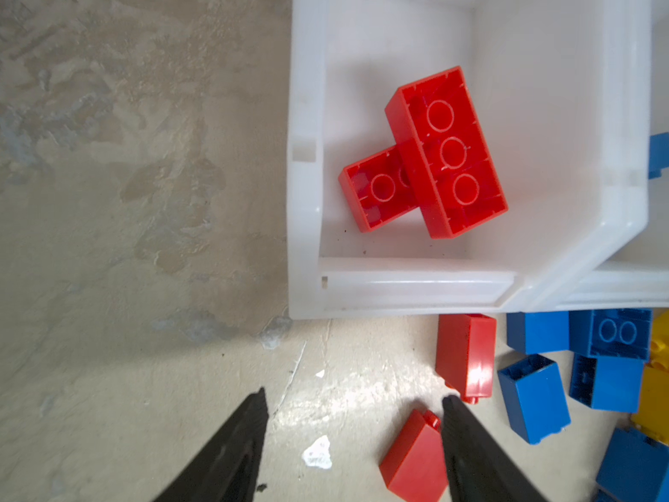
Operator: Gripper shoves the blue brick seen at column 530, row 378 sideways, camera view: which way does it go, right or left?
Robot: right
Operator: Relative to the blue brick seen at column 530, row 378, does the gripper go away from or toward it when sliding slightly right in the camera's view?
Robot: toward
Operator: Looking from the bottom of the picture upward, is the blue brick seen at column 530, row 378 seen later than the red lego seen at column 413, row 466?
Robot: yes
